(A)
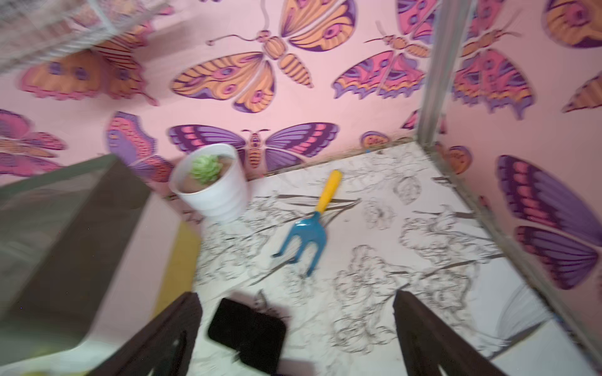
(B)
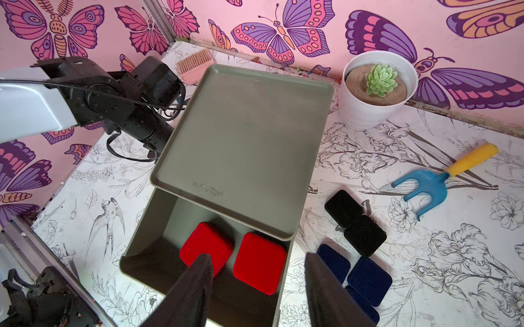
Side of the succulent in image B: right.
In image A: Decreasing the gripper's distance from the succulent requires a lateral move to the left.
